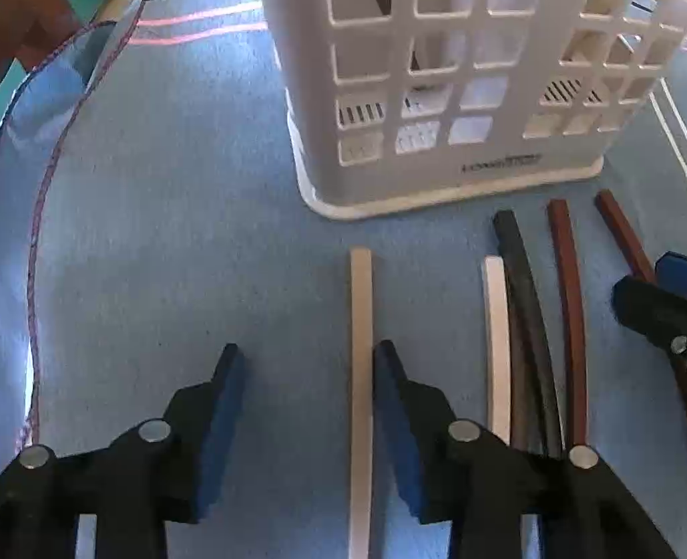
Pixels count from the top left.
<question>farther from camera: the pale chopstick at (360,391) or the white lattice utensil basket at (461,23)?
A) the pale chopstick
B) the white lattice utensil basket</question>
<answer>A</answer>
<question>Which of the spot at pixel (459,384) and the spot at pixel (44,474) is the camera farther from?
A) the spot at pixel (459,384)
B) the spot at pixel (44,474)</question>
<answer>A</answer>
<question>Let me know the depth of the spot at pixel (635,274).
A) 132 mm
B) 211 mm</question>
<answer>A</answer>
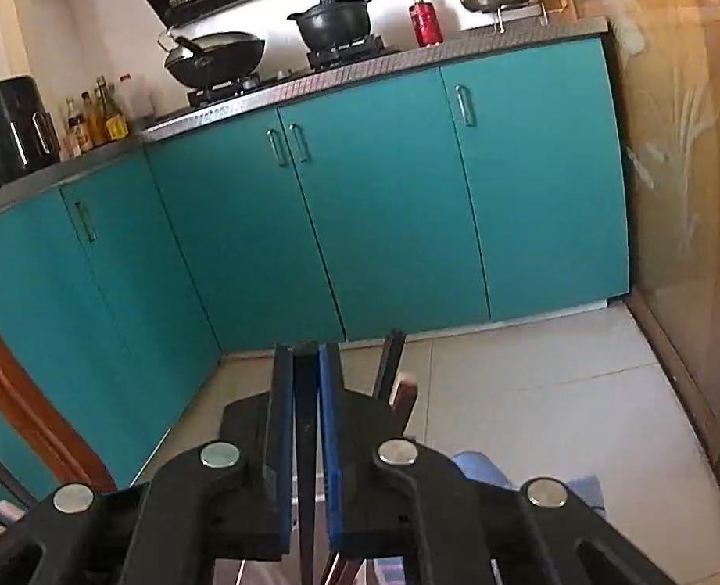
<question>farther from camera: the spot at pixel (406,461) or the spot at pixel (116,428)?
A) the spot at pixel (116,428)
B) the spot at pixel (406,461)</question>
<answer>A</answer>
<question>Which of the wok at (213,51) and the spot at pixel (505,431) is the camera farther from?
A) the spot at pixel (505,431)
B) the wok at (213,51)</question>
<answer>B</answer>
<question>Let me know the depth of the spot at pixel (440,8).
A) 2156 mm
B) 1388 mm</question>
<answer>B</answer>
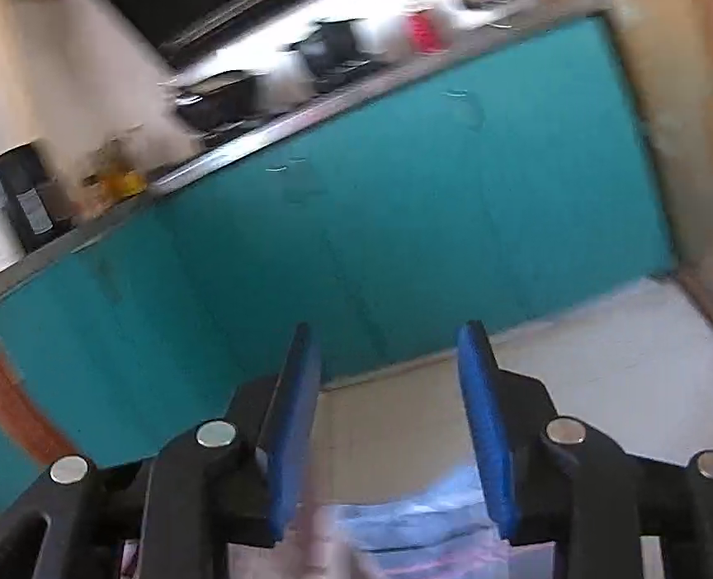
<question>farther from camera: the spot at pixel (92,147) or the spot at pixel (402,326)?
A) the spot at pixel (402,326)
B) the spot at pixel (92,147)</question>
<answer>B</answer>
<question>Which of the spot at pixel (406,124) and the spot at pixel (377,15) is the camera farther from?
A) the spot at pixel (406,124)
B) the spot at pixel (377,15)</question>
<answer>B</answer>
<question>Let me know the depth of the spot at pixel (403,78).
A) 1126 mm
B) 595 mm
C) 2132 mm
D) 4039 mm</question>
<answer>A</answer>
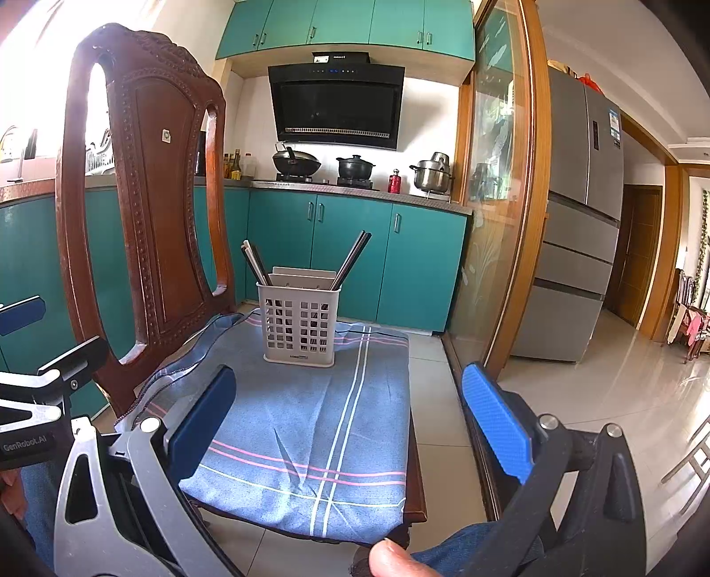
<question>farther from camera: the caddy at (299,322) or the chair at (155,213)?
A) the caddy
B) the chair</question>
<answer>A</answer>
<question>Which of the cloth at (310,426) and the fridge at (576,222) is the camera farther from?
A) the fridge
B) the cloth</question>
<answer>A</answer>
<question>Let me know the depth of the spot at pixel (389,383).
A) 457 mm
B) 223 mm</question>
<answer>A</answer>
